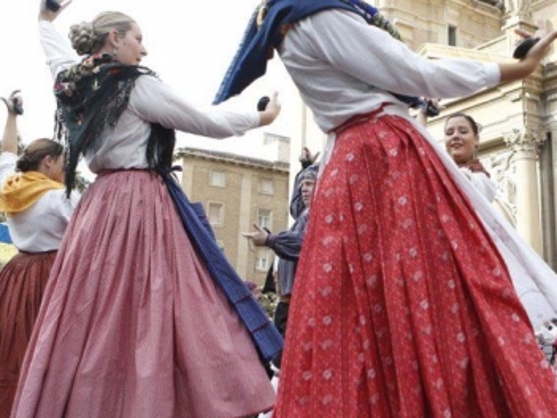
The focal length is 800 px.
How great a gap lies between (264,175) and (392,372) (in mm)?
40519

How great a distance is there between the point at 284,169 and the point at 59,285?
1558 inches

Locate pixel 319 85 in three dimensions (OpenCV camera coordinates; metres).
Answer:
(0.13, -0.38, 2.43)

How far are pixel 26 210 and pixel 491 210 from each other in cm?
343

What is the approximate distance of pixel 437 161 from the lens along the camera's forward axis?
7.59 feet

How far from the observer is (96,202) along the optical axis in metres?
3.61

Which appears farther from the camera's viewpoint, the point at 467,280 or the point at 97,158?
the point at 97,158

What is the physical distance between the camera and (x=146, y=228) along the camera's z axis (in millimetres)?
3508

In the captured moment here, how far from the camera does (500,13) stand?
26.4 metres

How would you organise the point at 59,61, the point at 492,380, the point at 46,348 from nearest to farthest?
the point at 492,380, the point at 46,348, the point at 59,61

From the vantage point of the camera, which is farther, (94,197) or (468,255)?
(94,197)

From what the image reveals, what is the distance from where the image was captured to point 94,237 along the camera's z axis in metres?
3.50

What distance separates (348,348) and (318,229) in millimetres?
352

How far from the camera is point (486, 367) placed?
208 cm

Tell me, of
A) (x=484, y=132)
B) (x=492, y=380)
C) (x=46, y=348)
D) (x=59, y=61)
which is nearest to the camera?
(x=492, y=380)

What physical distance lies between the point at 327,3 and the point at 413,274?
843mm

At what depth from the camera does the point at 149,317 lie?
10.8ft

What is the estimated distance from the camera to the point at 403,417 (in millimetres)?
2034

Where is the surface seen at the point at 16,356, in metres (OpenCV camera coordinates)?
(-1.46, 0.83, 4.90)

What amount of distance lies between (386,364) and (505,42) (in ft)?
59.8

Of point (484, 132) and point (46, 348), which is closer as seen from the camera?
point (46, 348)

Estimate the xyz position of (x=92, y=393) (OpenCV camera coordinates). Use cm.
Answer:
(-68, 69, 320)

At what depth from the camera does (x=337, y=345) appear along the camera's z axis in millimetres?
2155
